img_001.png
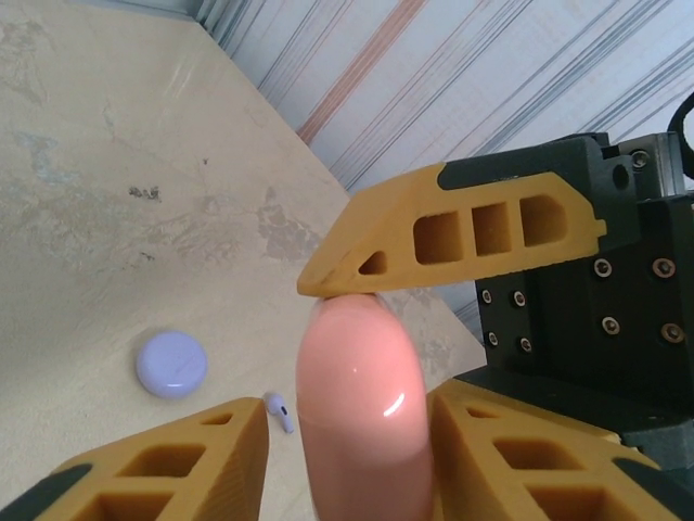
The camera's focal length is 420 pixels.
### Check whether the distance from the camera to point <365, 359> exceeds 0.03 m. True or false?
true

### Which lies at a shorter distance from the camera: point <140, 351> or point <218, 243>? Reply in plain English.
Point <140, 351>, it seems.

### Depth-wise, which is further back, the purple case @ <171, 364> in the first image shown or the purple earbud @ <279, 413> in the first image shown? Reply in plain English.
The purple earbud is the farther one.

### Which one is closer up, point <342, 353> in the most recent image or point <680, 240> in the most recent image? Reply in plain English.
Point <342, 353> in the most recent image, by the look of it.

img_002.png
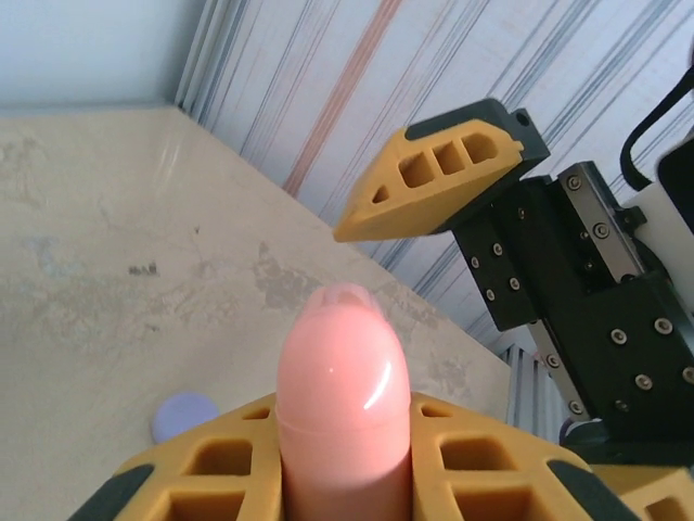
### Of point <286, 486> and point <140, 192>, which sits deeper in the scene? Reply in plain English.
Looks like point <140, 192>.

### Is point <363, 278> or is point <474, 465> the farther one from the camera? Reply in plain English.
Point <363, 278> is deeper.

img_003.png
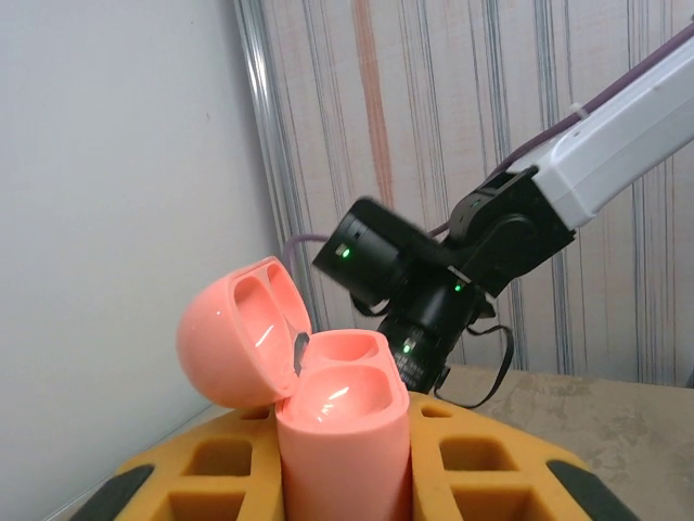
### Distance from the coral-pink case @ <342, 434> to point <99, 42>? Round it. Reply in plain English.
Around 0.83 m, point to point.

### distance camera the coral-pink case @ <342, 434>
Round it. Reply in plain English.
That's 0.06 m.

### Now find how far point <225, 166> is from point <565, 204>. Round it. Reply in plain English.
That's roughly 0.76 m.

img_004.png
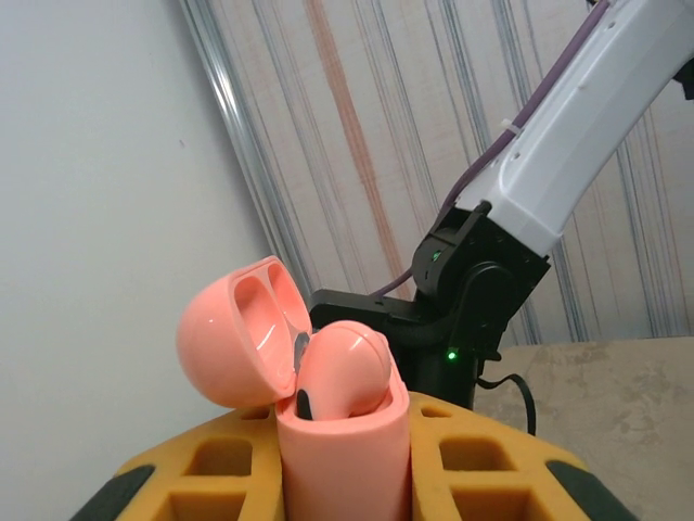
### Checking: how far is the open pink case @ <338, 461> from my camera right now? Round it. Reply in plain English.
Around 0.06 m.

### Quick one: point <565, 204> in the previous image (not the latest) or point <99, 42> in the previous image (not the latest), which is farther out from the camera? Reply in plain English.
Point <99, 42> in the previous image (not the latest), by depth.

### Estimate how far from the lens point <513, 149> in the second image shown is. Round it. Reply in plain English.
About 0.14 m from the camera.

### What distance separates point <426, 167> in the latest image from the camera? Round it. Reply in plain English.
It's roughly 0.76 m from the lens.

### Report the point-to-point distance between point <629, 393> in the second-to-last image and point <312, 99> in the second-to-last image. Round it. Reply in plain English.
Roughly 0.75 m in a straight line.

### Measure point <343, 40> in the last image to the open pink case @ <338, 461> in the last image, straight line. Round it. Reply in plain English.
~0.82 m

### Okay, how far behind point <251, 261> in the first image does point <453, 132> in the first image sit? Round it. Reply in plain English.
About 0.20 m.

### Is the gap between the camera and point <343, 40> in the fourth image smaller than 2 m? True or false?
true

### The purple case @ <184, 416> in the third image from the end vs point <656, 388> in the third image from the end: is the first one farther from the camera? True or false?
true

